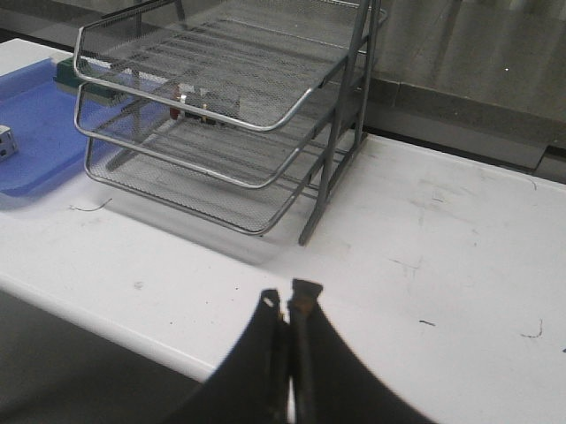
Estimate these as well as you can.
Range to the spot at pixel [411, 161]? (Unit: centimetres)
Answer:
63 centimetres
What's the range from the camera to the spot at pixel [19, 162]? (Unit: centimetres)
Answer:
57 centimetres
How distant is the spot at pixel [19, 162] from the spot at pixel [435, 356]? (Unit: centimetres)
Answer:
54 centimetres
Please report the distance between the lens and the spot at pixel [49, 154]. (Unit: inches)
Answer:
23 inches
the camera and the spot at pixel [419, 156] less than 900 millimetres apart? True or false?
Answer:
true
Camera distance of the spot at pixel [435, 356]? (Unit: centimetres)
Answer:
39 centimetres
